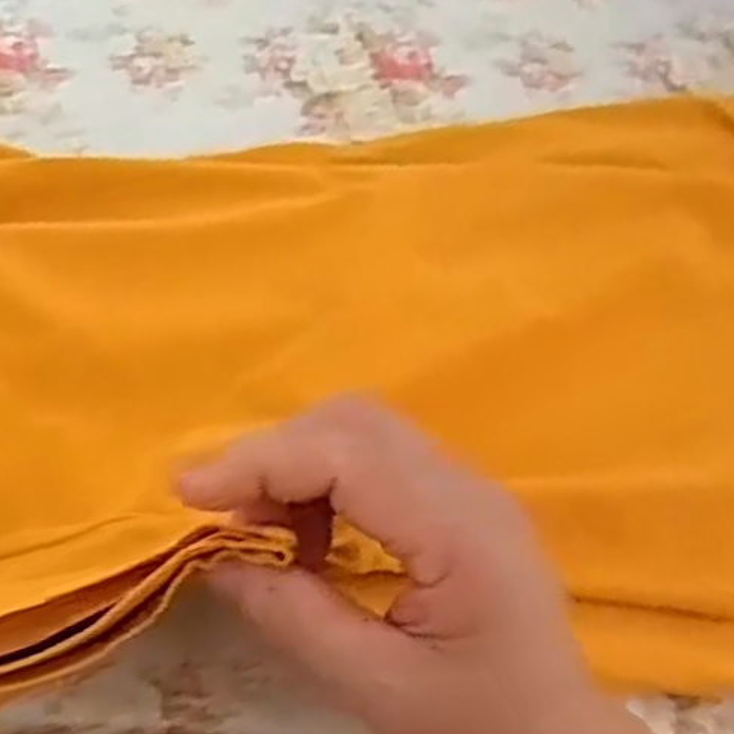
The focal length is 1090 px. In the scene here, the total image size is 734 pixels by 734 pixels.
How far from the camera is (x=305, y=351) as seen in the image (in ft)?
1.338

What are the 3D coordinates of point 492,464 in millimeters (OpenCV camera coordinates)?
(47, 38, 418)

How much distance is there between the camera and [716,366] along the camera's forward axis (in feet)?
1.480

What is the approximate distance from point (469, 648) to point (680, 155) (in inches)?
10.92

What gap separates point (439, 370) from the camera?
0.420m

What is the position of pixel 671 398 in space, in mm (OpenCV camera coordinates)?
(119, 14, 444)

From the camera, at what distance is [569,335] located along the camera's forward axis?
17.34 inches

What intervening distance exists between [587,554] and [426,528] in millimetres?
160

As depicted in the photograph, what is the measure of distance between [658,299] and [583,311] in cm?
3.3

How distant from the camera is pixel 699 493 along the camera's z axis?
0.434 metres

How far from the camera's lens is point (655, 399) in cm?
44.2

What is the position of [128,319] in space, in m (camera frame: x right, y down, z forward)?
(-0.088, -0.017, 0.397)

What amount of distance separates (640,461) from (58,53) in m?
0.313

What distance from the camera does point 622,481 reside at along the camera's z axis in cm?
43.0

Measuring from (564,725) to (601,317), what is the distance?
0.204 metres

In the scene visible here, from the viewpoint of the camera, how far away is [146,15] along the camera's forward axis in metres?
0.517

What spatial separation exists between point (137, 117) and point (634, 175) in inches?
8.46

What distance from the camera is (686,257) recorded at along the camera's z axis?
462mm
